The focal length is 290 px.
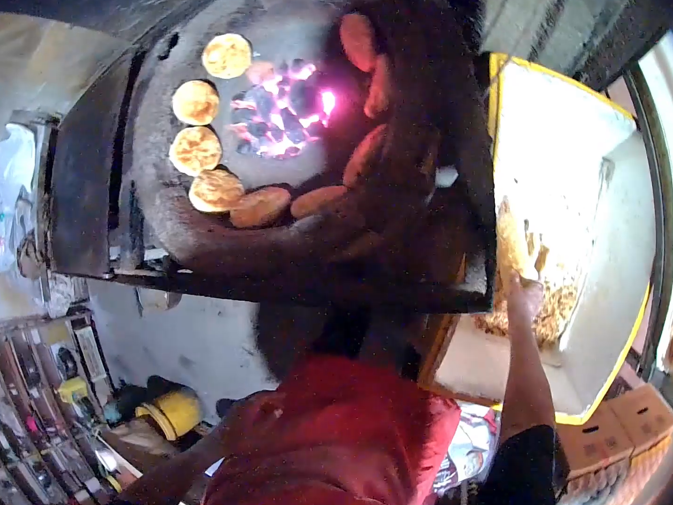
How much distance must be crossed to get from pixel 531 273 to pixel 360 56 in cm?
51.3

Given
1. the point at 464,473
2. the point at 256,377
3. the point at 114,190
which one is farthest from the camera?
the point at 256,377

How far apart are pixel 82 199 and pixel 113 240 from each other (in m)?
0.215

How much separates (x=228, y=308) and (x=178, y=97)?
3.150ft

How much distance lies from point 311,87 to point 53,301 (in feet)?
7.396

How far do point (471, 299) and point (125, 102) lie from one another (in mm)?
739

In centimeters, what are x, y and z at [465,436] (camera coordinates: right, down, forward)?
(48.2, 62.9, 78.7)

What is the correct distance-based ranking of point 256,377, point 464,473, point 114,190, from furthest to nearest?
point 256,377
point 464,473
point 114,190

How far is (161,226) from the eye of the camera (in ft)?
1.345

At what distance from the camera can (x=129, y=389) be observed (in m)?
1.562

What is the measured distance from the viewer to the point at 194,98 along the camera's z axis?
47.3 centimetres

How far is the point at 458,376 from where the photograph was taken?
47.4 centimetres

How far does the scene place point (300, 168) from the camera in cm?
49.3

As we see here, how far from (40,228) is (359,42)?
1.144 m

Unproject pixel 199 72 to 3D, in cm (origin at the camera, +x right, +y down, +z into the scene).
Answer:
(-28.2, -40.1, 49.1)

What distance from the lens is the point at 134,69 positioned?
45.2cm

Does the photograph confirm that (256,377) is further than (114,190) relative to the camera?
Yes

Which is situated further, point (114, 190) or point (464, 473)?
point (464, 473)

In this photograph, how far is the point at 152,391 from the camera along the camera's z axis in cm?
149.2

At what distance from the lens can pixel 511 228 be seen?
0.538 metres

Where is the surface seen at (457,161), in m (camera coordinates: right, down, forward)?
(0.138, -0.100, 0.293)

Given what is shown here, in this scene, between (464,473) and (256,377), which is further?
(256,377)

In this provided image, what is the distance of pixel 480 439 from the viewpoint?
767 mm
